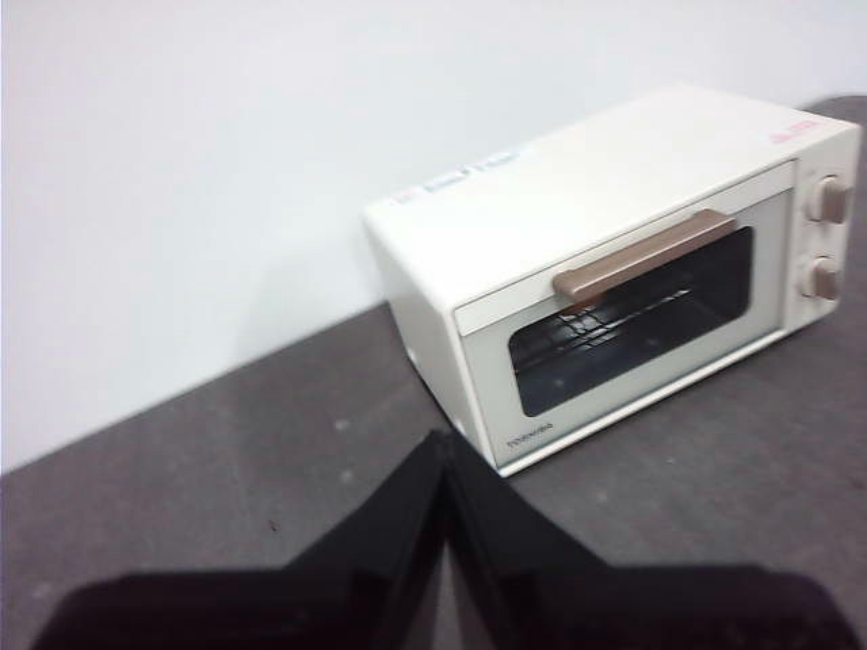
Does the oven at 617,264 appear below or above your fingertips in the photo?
Above.
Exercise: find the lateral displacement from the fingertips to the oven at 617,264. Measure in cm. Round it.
12 cm right.
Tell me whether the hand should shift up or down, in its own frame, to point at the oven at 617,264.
Down.
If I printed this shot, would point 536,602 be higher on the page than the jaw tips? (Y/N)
N.
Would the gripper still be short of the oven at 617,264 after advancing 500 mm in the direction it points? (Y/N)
N.
